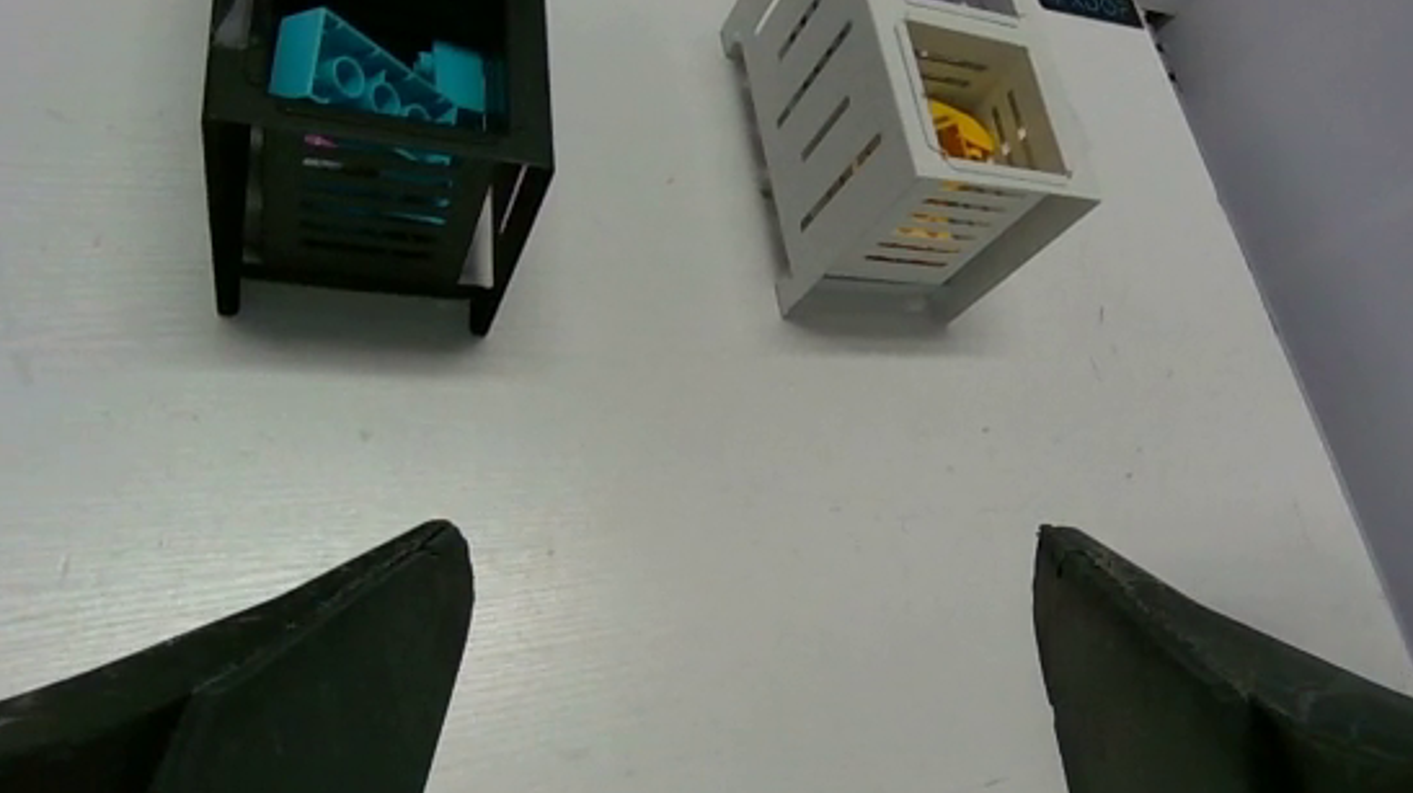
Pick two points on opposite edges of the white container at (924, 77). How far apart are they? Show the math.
Physical size: about 15.2 cm
Edges: (754, 114), (1044, 51)
Size in pixels = sqrt((1044 - 754)^2 + (114 - 51)^2) = 297 px
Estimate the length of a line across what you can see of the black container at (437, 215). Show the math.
Physical size: about 10.7 cm
Edges: (207, 68), (546, 68)
Size in pixels = 546 - 207 = 339 px
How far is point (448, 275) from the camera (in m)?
0.424
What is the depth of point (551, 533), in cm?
43.3
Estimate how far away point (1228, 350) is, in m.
0.686
